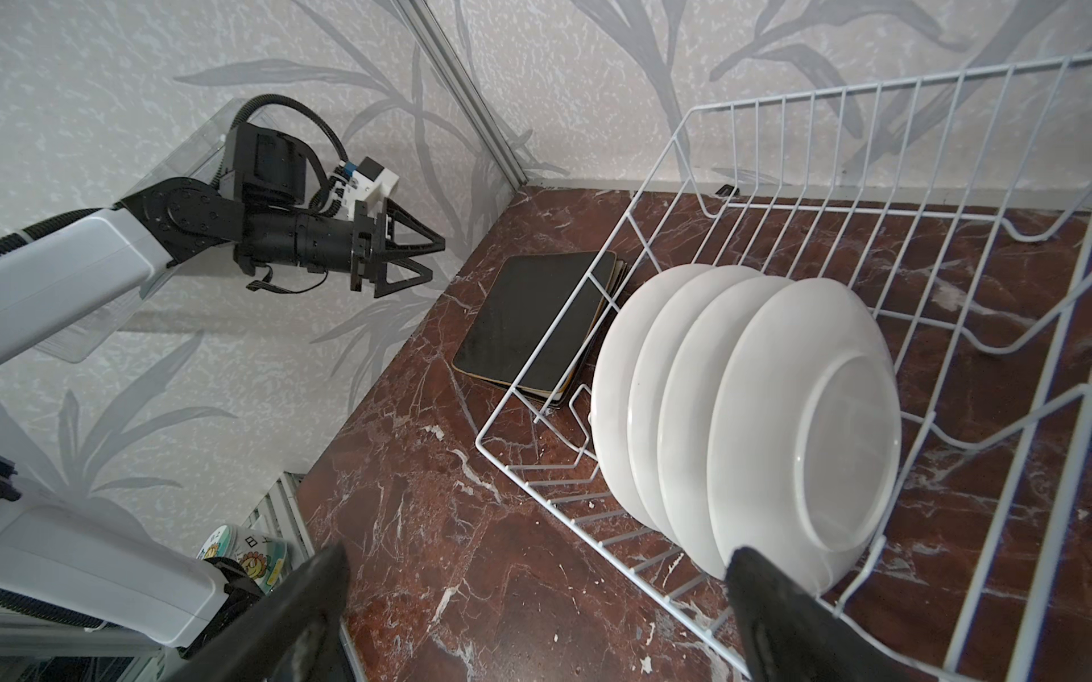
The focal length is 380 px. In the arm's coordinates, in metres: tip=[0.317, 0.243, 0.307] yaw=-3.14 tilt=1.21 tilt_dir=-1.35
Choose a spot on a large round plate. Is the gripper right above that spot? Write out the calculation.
Large round plate: pixel (695, 294)
Spot straight below the gripper: (719, 639)
Offset right in the image ≈ 0.060 m (as if seen from straight overhead; perspective puts the point's pixel left of the landing spot)
Offset up in the image ≈ 0.162 m
Image right, in the arm's axes = (cos(yaw), sin(yaw)) = (cos(-3.14), sin(-3.14)) = (-1.000, -0.002)
Image up, in the arm's axes = (-sin(yaw), cos(yaw)) = (0.002, -1.000)
Move = offset right × image right + offset up × image up = 0.060 × (-1.000, -0.002) + 0.162 × (0.002, -1.000) = (-0.060, -0.162) m
New position = tip + move = (0.317, 0.243) + (-0.060, -0.162) = (0.257, 0.081) m
Distance to move = √((-0.060)² + (-0.162)²) = 0.173 m
Lined up (within 0.02 m)? 0.173 ≥ 0.02, so no
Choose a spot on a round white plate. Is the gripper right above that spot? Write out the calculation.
Round white plate: pixel (714, 332)
Spot straight below the gripper: (719, 639)
Offset right in the image ≈ 0.063 m
Offset up in the image ≈ 0.129 m
Image right, in the arm's axes = (cos(yaw), sin(yaw)) = (cos(-3.14), sin(-3.14)) = (-1.000, -0.002)
Image up, in the arm's axes = (-sin(yaw), cos(yaw)) = (0.002, -1.000)
Move = offset right × image right + offset up × image up = 0.063 × (-1.000, -0.002) + 0.129 × (0.002, -1.000) = (-0.063, -0.129) m
New position = tip + move = (0.317, 0.243) + (-0.063, -0.129) = (0.254, 0.114) m
Distance to move = √((-0.063)² + (-0.129)²) = 0.144 m
Lined up (within 0.02 m)? 0.144 ≥ 0.02, so no
